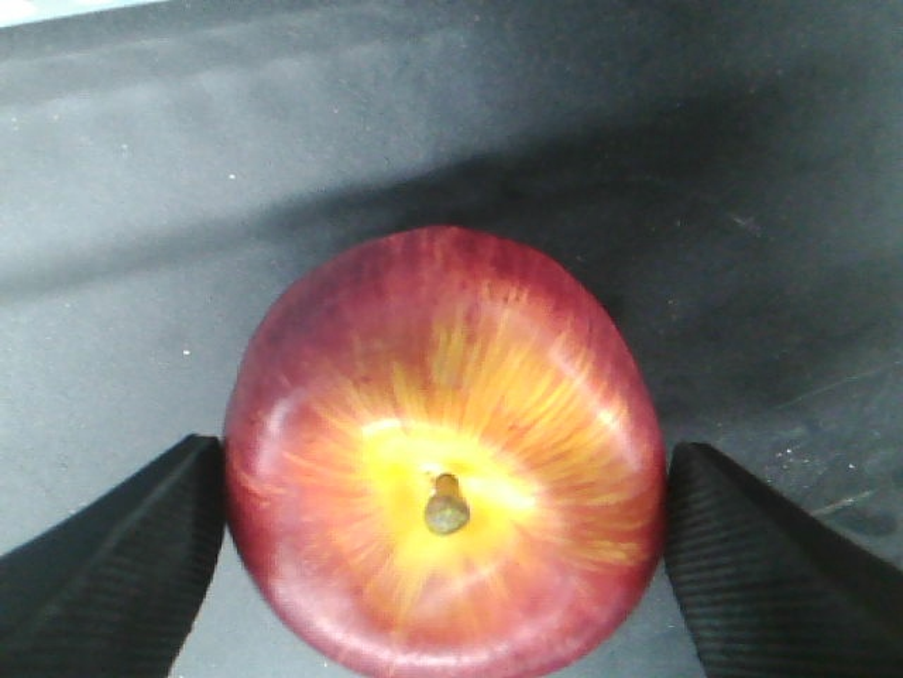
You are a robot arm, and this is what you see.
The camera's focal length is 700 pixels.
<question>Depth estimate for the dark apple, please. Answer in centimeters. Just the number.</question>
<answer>10.3</answer>
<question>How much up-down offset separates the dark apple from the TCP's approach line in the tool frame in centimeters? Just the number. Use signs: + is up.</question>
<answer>+1.5</answer>
